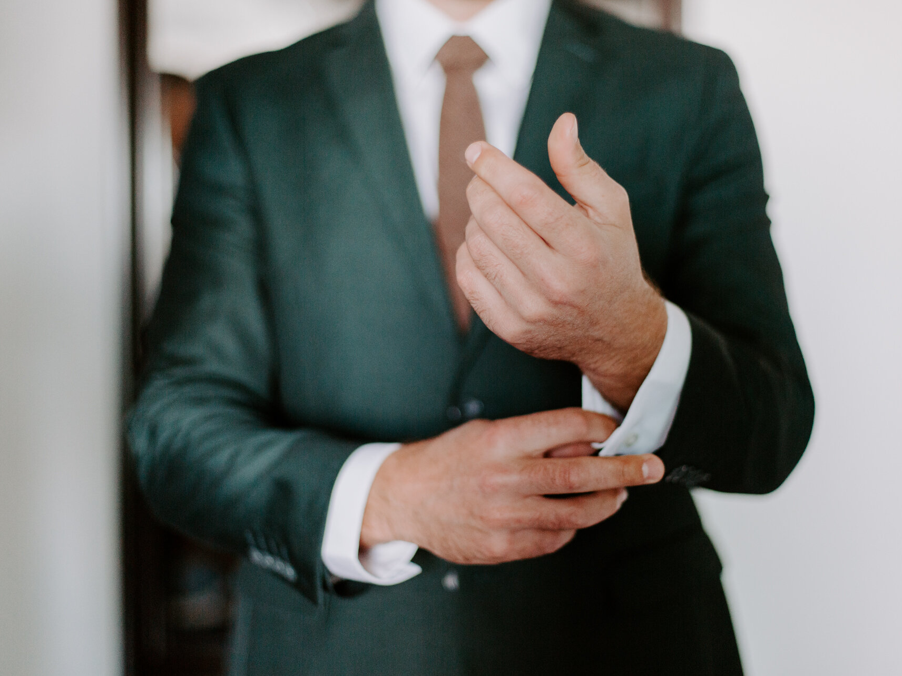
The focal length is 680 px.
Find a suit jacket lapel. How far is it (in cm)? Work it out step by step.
Position in the image: (384, 146)
Opposite edges: (346, 26), (441, 317)
Span in pixels = sqrt((441 - 346)^2 + (317 - 26)^2) = 306 px
True span: about 24.8 cm
Distance from the camera = focal length * true span / span in pixels = 680 * 24.8 / 306 = 55.1 cm
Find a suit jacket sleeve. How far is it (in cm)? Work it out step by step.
Position in the image: (226, 377)
Opposite edges: (201, 82), (255, 562)
Span in pixels = sqrt((255 - 201)^2 + (562 - 82)^2) = 483 px
True span: about 39.4 cm
Distance from the camera = focal length * true span / span in pixels = 680 * 39.4 / 483 = 55.5 cm
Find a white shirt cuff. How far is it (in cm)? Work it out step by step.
Position in the image: (648, 395)
Opposite edges: (610, 456), (688, 321)
Span in pixels = sqrt((688 - 610)^2 + (456 - 321)^2) = 156 px
True span: about 10.4 cm
Distance from the camera = focal length * true span / span in pixels = 680 * 10.4 / 156 = 45.3 cm
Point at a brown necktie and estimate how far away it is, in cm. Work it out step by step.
Position in the image: (451, 156)
Opposite edges: (460, 36), (460, 330)
Span in pixels = 330 - 36 = 294 px
True span: about 23.9 cm
Distance from the camera = focal length * true span / span in pixels = 680 * 23.9 / 294 = 55.3 cm
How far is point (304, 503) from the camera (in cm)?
50.4
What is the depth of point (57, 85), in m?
0.665
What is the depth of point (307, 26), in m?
0.641
